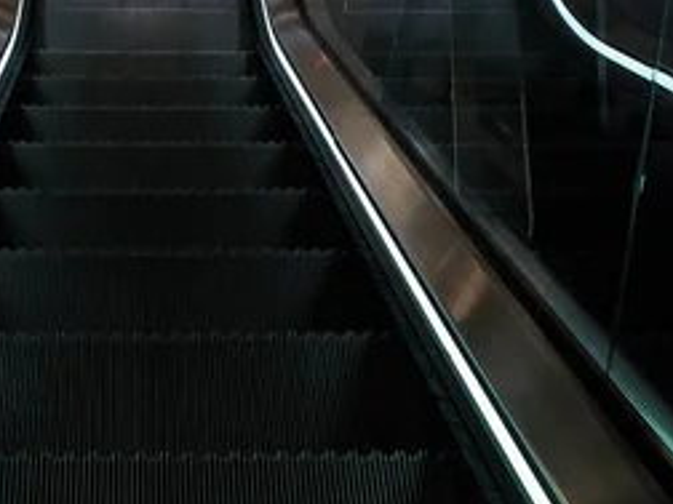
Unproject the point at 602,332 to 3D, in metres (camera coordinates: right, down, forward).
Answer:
(0.49, 0.14, 2.43)

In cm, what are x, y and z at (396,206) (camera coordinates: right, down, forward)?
(16, -12, 342)

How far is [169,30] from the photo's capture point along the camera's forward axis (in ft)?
21.6

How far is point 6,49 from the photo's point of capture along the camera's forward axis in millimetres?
5385

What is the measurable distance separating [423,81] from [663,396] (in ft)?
6.28

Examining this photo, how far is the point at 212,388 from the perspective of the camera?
2773 millimetres

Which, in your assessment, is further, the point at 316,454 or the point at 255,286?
the point at 255,286

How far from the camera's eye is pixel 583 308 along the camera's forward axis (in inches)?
100

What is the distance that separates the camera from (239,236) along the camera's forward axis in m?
3.85

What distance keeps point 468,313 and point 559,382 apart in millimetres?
412

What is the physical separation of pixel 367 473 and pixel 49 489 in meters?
0.59

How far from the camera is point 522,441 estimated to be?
235 centimetres

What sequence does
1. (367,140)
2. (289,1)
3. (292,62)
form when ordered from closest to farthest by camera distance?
(367,140)
(292,62)
(289,1)

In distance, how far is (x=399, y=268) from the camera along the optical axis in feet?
10.5

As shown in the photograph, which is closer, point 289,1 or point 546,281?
point 546,281

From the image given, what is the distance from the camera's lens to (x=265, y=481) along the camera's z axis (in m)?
2.34

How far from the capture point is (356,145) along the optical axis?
3983 mm

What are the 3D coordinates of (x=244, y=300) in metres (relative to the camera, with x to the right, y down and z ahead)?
(-0.25, 0.13, 3.36)

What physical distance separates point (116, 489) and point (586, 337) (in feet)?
3.07

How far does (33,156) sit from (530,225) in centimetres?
199

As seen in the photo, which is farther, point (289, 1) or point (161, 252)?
point (289, 1)

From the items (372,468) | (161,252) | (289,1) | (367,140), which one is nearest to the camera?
(372,468)

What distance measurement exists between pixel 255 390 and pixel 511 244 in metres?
0.71
